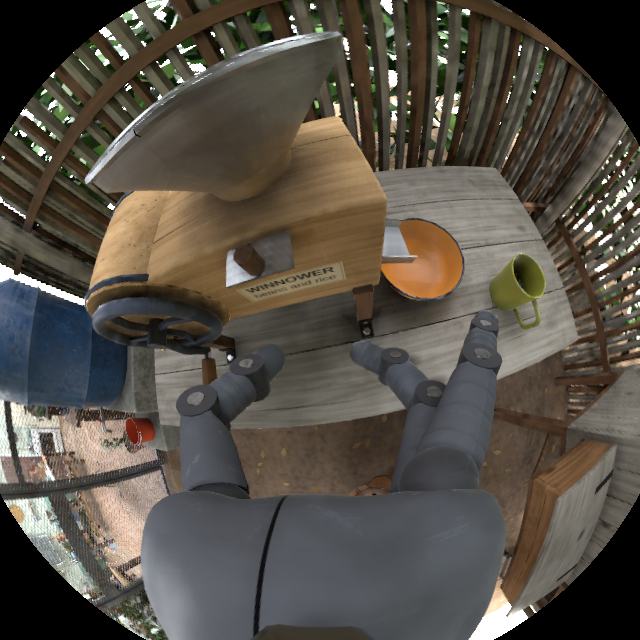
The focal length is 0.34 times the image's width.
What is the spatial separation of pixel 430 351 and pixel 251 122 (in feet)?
1.349

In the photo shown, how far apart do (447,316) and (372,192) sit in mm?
338

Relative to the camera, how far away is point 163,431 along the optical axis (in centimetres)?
90.8

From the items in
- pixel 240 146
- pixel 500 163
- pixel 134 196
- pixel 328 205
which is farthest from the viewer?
pixel 500 163

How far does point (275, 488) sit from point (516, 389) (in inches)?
63.47

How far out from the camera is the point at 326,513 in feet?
0.083

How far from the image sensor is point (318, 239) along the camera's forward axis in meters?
0.158

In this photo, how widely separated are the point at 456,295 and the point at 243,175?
0.423 m

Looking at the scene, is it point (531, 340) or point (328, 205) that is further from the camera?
point (531, 340)

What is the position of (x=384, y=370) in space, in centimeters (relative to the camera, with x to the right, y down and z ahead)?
(3.4, 2.7, 11.1)

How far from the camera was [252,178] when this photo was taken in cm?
12.3

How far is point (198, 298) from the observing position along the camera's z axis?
20.8 cm

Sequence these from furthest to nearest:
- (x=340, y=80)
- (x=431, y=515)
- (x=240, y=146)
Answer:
(x=340, y=80)
(x=240, y=146)
(x=431, y=515)

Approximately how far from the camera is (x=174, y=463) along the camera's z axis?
123.1cm

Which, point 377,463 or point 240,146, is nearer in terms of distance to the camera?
point 240,146

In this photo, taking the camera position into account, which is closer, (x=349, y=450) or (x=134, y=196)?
(x=134, y=196)

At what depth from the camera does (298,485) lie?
41.43 inches

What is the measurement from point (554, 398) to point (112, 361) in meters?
2.549

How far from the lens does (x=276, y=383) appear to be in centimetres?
41.5

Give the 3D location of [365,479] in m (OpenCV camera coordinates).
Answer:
(0.257, 0.900, 0.993)

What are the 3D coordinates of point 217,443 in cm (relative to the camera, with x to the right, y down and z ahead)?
(-3.6, 4.4, 6.3)

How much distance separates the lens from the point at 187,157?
2.53 inches

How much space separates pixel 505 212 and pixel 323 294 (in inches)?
22.68
